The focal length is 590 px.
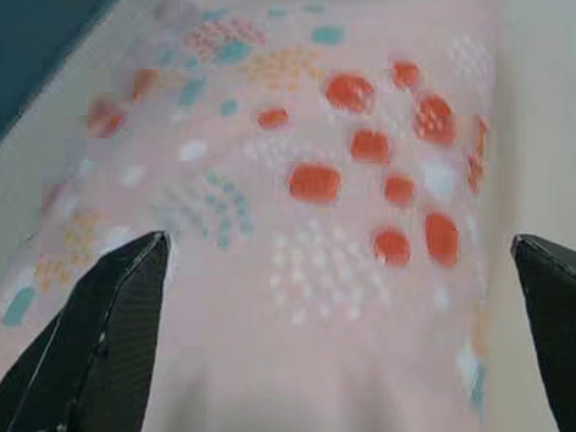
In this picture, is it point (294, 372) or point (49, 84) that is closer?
point (294, 372)

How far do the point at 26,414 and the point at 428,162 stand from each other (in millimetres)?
298

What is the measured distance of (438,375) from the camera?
0.28 m

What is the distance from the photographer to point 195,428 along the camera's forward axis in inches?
10.70

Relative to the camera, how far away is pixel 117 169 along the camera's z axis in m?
0.38

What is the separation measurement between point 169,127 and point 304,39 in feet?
0.38

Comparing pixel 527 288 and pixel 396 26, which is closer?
pixel 527 288

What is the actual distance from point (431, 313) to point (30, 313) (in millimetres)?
225

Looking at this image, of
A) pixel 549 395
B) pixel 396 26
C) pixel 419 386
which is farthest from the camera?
pixel 396 26

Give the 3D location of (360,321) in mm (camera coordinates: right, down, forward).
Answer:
(35, 51, 286)

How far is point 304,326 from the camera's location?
0.29m

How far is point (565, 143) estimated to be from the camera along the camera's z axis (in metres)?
0.50

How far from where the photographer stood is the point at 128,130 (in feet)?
1.36

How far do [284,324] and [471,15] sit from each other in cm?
31.3

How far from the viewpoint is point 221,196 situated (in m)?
0.33

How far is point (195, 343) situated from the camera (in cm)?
29.0

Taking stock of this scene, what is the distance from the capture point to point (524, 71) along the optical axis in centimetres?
56.5

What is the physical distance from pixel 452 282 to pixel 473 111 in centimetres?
14.1

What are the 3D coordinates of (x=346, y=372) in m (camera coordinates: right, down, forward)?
(0.027, 0.072, 0.275)

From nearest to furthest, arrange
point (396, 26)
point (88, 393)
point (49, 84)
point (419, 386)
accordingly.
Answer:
point (88, 393) < point (419, 386) < point (396, 26) < point (49, 84)

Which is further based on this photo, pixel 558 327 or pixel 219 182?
pixel 219 182

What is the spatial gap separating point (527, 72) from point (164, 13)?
0.36 metres

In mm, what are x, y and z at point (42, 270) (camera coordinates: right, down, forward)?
(-150, 32, 361)
